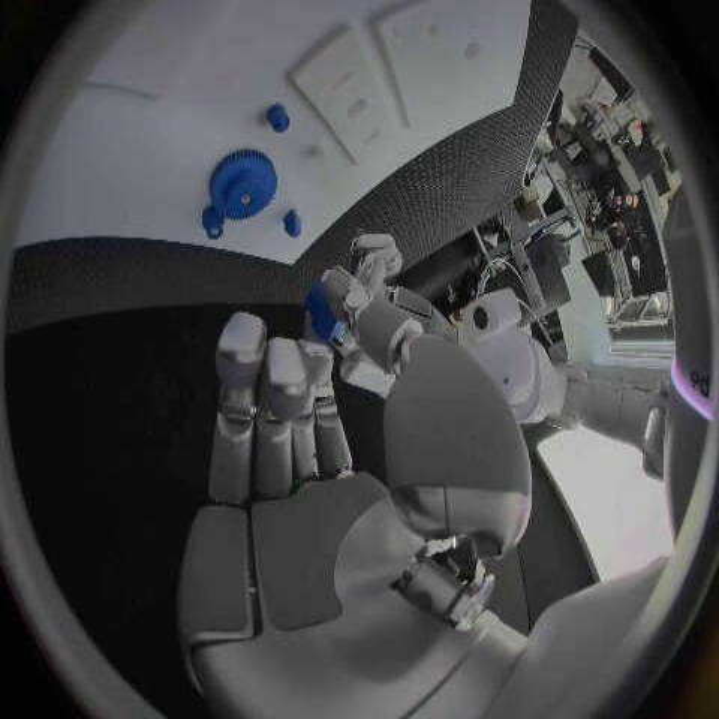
<question>Can you tell me which is farther away, the point at <378, 177> or the point at <234, 179>?</question>
<answer>The point at <378, 177>.</answer>
<question>What's the depth of the point at <198, 285> in this frame? (Unit: cm) Roughly is fine.</question>
<answer>Approx. 23 cm.</answer>
<question>Which is the more distant of the point at <471, 253> and the point at <357, 164>?</question>
<answer>The point at <471, 253>.</answer>
<question>Is the point at <285, 140> less than 21 cm out from the lens? Yes or no?</question>
<answer>Yes.</answer>
